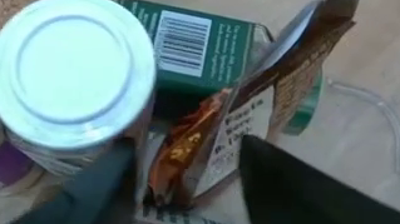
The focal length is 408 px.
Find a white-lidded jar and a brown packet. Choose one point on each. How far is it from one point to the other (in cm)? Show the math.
White-lidded jar: pixel (71, 71), depth ≈ 10.9 cm
Brown packet: pixel (242, 123), depth ≈ 12.6 cm
Offset in the image plane ≈ 5.3 cm
Depth offset = 12.6 - 10.9 = 1.7 cm
Straight-line distance = √(offset in the image plane² + depth offset²) = √(5.3² + 1.7²) = 5.6 cm
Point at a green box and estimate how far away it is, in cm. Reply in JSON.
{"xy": [200, 51], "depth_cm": 18.3}
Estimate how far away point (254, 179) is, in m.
0.092
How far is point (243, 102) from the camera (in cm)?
12.0
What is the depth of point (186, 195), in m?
0.148
